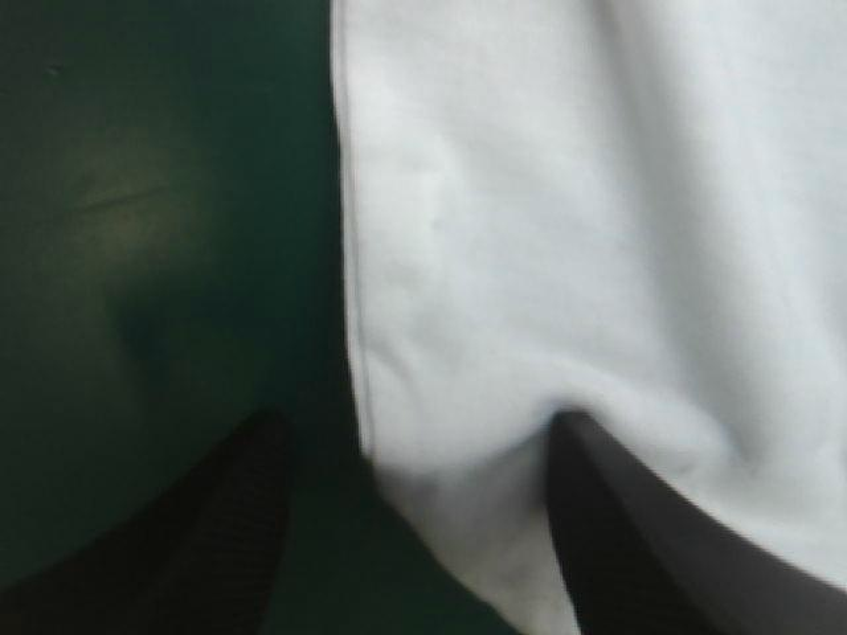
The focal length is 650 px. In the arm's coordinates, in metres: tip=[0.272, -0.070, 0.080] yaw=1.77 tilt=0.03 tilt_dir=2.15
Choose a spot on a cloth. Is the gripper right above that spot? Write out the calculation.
Cloth: pixel (596, 188)
Going straight down, the gripper lands at: (426, 456)
Gap right in the image ≈ 0.029 m
Gap up in the image ≈ 0.048 m
Image right, in the arm's axes = (cos(yaw), sin(yaw)) = (cos(1.77), sin(1.77)) = (-0.198, 0.980)
Image up, in the arm's axes = (-sin(yaw), cos(yaw)) = (-0.980, -0.198)
Move = gap right · image right + gap up · image up = 0.029 · (-0.198, 0.980) + 0.048 · (-0.980, -0.198) = (-0.053, 0.019) m
New position = tip + move = (0.272, -0.070) + (-0.053, 0.019) = (0.219, -0.051) m
Distance to move = √((-0.053)² + 0.019²) = 0.056 m
Lined up (within 0.02 m)? 0.056 ≥ 0.02, so no
